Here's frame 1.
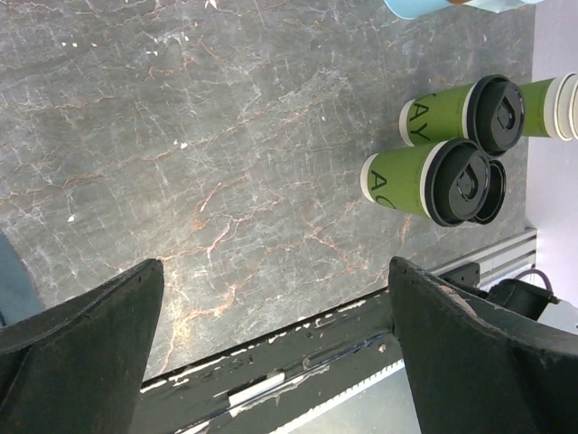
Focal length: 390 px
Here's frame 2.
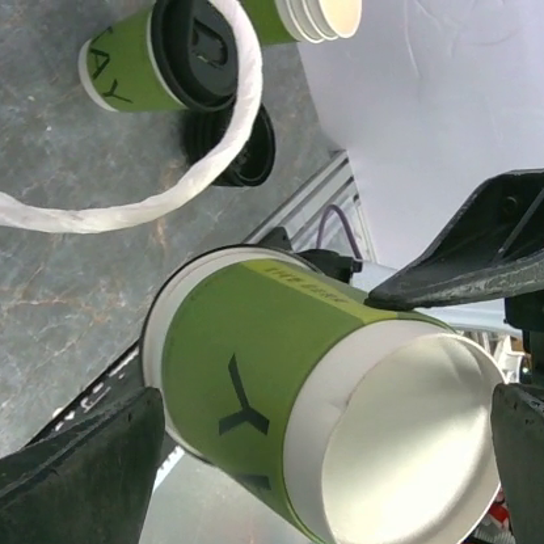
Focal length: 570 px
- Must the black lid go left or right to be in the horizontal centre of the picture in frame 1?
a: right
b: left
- b
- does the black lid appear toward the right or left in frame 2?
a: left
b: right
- a
